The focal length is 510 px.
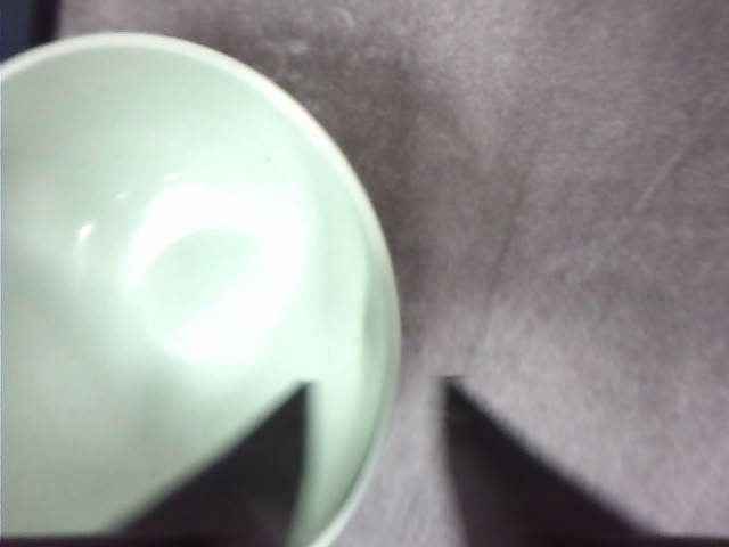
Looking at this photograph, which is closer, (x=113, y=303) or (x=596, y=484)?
(x=596, y=484)

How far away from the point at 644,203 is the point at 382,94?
0.279ft

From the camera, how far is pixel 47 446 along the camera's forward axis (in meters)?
0.151

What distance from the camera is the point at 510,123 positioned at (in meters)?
0.156

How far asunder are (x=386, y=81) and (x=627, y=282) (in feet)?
0.311

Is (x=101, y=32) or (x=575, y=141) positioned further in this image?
(x=101, y=32)

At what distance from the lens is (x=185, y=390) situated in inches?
6.95

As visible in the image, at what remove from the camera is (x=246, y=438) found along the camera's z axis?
0.094 metres

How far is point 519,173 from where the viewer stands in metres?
0.156

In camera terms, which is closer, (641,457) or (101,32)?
(641,457)

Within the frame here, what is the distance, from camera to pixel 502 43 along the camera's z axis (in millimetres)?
156

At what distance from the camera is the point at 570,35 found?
153 mm

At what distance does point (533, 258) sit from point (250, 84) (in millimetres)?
94

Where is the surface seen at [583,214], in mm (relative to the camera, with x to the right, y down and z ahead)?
(62, -17, 153)

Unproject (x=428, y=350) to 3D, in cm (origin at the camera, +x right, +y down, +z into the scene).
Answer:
(1.7, 2.5, 16.3)

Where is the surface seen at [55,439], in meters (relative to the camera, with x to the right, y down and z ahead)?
(-0.095, 0.050, 0.154)

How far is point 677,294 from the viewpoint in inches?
5.89

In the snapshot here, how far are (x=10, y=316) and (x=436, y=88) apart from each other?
0.146m

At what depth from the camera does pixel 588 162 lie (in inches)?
6.01

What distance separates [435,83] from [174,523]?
0.137m

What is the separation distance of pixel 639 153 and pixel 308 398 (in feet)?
0.382
